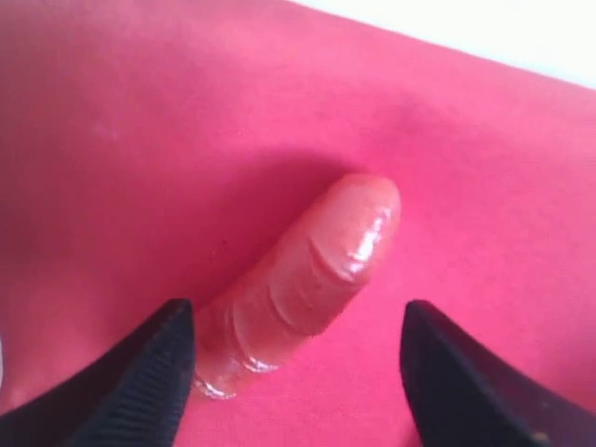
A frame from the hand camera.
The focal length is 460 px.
in-plane offset from the gripper axis to the glossy red sausage at 317,270 - Right 0.4cm / up 1.6cm
